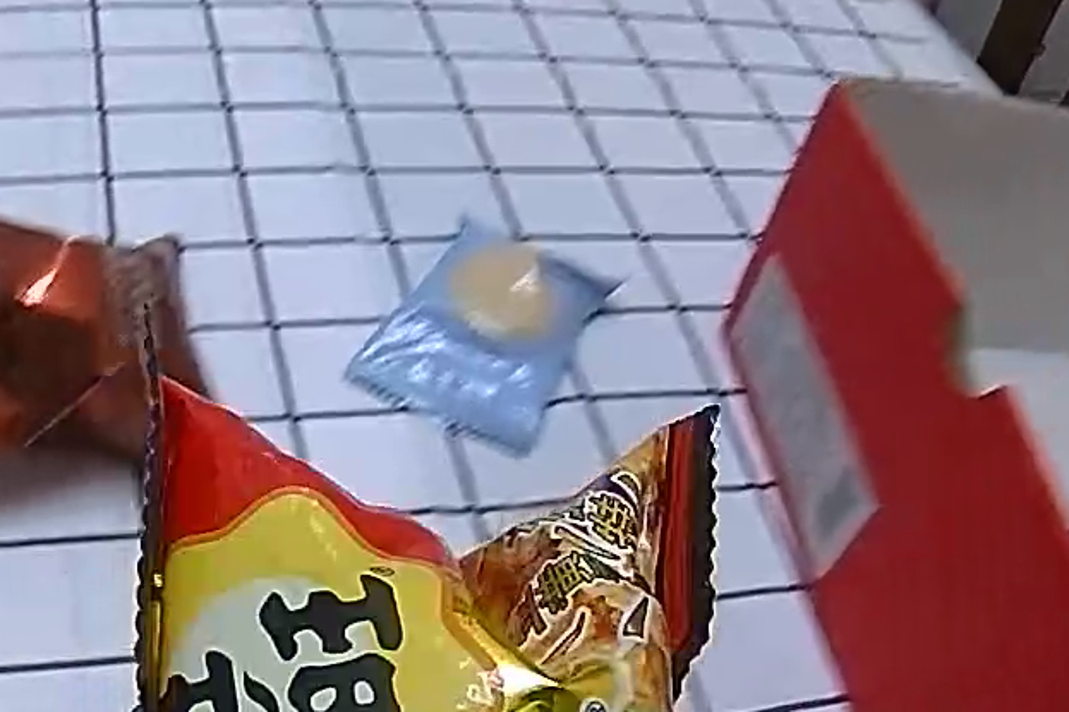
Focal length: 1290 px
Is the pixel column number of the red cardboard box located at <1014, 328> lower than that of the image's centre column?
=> no
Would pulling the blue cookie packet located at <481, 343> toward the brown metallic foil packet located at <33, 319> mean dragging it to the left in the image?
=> yes
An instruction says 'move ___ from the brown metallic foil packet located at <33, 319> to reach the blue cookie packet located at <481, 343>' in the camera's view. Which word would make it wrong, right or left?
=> left
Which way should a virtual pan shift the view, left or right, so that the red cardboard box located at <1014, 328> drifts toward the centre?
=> right
